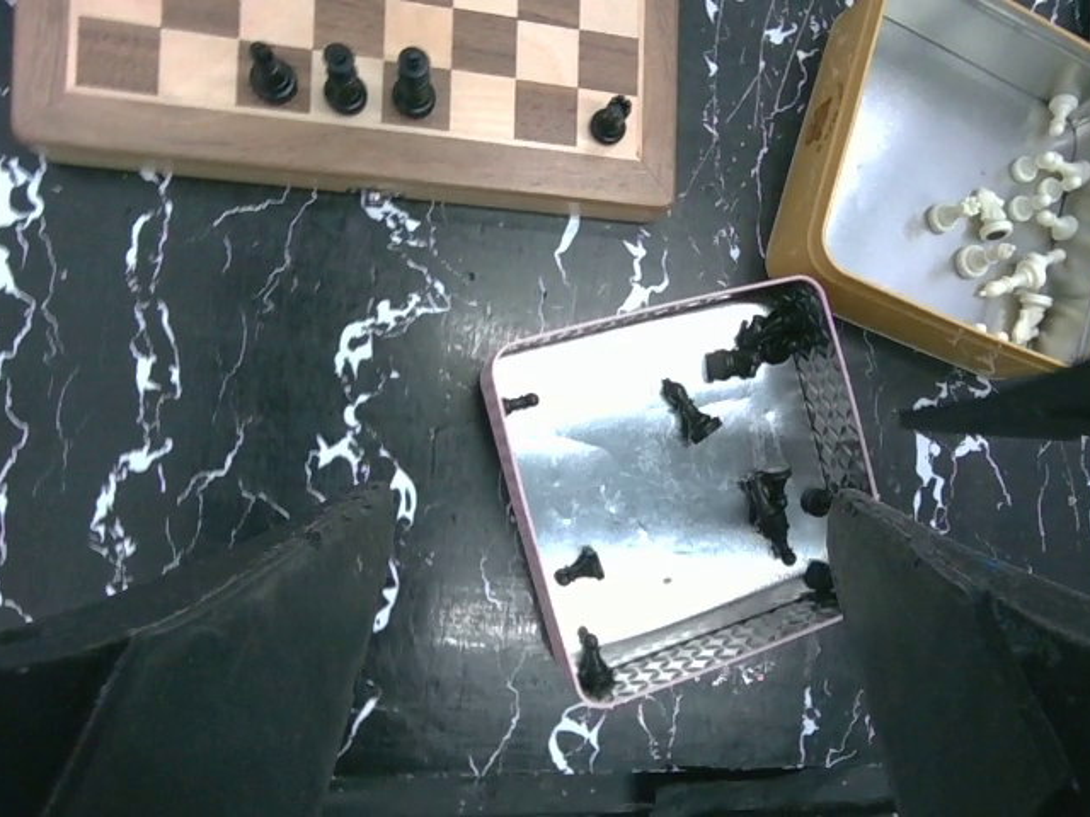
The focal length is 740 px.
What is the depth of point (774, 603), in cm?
40.4
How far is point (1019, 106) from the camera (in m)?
0.46
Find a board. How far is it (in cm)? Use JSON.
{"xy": [133, 97], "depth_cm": 31.1}
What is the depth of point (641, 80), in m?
0.37
